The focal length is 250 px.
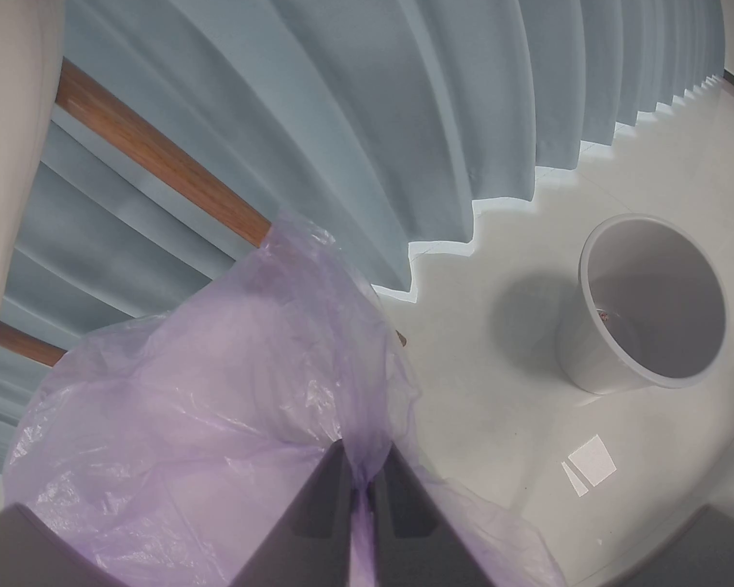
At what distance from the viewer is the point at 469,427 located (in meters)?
0.440

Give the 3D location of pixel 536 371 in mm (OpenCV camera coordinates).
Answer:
(341, 152, 432)

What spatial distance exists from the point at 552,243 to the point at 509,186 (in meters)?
0.188

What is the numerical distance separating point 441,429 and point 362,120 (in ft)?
1.897

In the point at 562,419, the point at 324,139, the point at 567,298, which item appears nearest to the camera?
the point at 324,139

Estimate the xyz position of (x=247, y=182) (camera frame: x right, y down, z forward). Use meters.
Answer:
(-0.162, -0.155, 0.310)

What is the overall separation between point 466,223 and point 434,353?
0.296 meters

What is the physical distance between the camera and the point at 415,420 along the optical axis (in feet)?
1.605

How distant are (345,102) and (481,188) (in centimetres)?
37.5

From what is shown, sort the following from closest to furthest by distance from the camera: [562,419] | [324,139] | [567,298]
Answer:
[324,139]
[562,419]
[567,298]

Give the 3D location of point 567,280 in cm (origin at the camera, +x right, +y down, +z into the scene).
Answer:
(46.8, -3.8, 49.6)

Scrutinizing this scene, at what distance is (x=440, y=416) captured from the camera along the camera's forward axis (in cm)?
47.2

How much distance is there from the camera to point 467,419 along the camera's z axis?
0.448 meters

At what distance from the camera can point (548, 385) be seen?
410mm

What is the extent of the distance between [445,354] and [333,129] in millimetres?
480

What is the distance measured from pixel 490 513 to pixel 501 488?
0.052 meters

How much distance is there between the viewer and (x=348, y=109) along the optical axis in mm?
332

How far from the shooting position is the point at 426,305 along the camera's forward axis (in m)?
0.612

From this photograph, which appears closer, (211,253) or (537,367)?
(211,253)

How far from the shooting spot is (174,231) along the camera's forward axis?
0.270 m

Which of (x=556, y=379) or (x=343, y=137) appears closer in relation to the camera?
(x=343, y=137)

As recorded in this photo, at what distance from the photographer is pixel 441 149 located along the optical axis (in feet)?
1.243

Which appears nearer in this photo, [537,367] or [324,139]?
[324,139]
